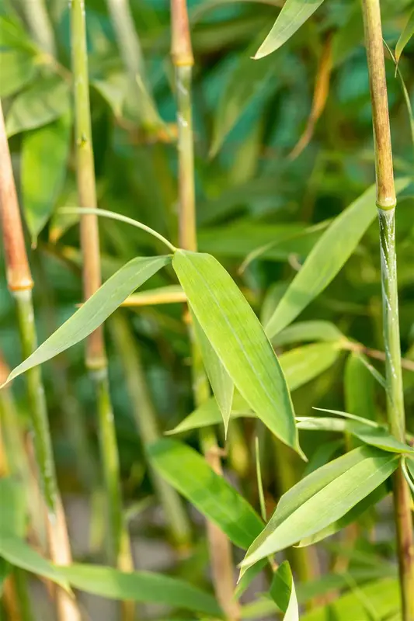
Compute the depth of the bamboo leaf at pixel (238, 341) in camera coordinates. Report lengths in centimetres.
44.7 cm from the camera.
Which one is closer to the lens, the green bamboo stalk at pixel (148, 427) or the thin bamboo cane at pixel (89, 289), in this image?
Should be the thin bamboo cane.
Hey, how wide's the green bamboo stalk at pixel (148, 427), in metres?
roughly 0.013 m
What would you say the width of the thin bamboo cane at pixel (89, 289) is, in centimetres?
About 0.9 cm.
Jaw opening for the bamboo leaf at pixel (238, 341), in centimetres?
Probably around 2.3 cm.
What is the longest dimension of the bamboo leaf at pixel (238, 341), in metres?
0.105 m or so.
